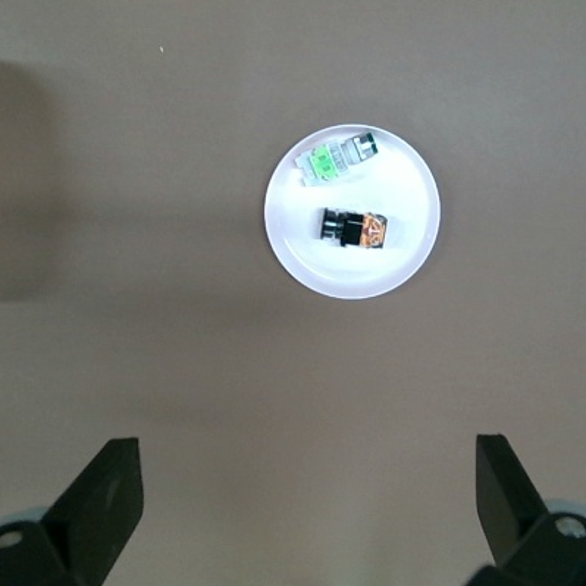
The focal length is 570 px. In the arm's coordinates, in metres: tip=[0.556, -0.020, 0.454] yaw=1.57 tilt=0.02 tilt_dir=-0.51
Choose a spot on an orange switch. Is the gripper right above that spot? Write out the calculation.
Orange switch: at (351, 228)
Where the gripper would land: (336, 239)
Error right in the image ≈ 0.017 m
Error up in the image ≈ 0.013 m
Image right, in the arm's axes = (cos(yaw), sin(yaw)) = (cos(1.57), sin(1.57)) = (0.001, 1.000)
Image up, in the arm's axes = (-sin(yaw), cos(yaw)) = (-1.000, 0.001)
Move = error right * image right + error up * image up = 0.017 * (0.001, 1.000) + 0.013 * (-1.000, 0.001) = (-0.013, 0.017) m
Target = tip + move = (0.556, -0.020) + (-0.013, 0.017) = (0.543, -0.003) m
Length of the move = sqrt((-0.013)^2 + 0.017^2) = 0.021 m
Lined up (within 0.02 m)? 0.021 >= 0.02, so no
